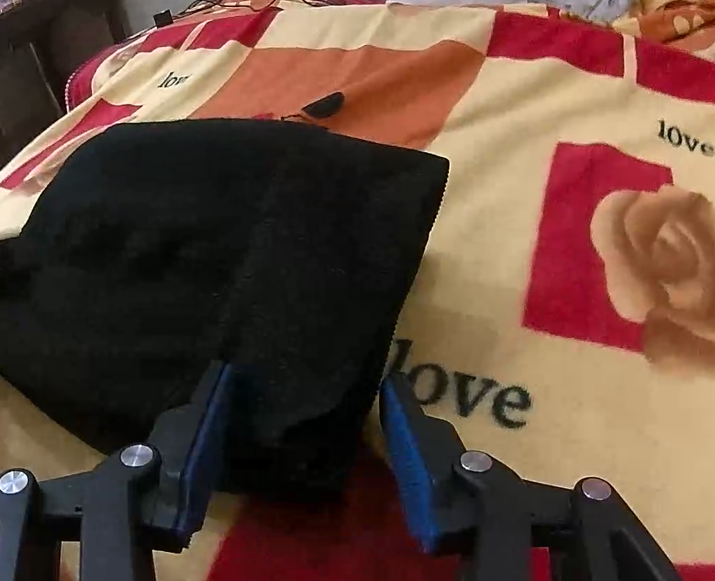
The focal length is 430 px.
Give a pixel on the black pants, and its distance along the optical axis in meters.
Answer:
(220,252), 0.138 meters

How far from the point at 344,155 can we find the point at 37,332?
0.143 metres

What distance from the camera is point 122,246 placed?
5.70 inches

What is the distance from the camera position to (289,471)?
0.352 ft

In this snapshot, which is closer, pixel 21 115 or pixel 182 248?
pixel 182 248

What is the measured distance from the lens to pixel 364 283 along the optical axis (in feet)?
0.417

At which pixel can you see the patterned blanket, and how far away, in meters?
(594, 224), 0.190 meters

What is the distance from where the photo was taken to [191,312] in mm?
131

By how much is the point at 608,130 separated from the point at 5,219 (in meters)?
0.477

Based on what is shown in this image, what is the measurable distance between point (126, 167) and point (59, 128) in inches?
13.32

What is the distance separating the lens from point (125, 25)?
1.516 metres

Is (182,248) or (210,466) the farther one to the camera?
(182,248)

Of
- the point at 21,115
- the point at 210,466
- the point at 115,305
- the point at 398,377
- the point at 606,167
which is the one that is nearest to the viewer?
the point at 210,466

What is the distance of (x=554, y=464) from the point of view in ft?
0.394

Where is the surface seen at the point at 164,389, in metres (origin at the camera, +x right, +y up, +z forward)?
(-0.060, -0.032, 0.121)

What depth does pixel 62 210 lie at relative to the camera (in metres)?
0.157

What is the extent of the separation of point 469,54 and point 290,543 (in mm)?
346

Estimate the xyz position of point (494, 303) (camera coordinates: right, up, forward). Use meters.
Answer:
(0.056, -0.006, 0.166)

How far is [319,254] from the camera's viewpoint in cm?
13.1
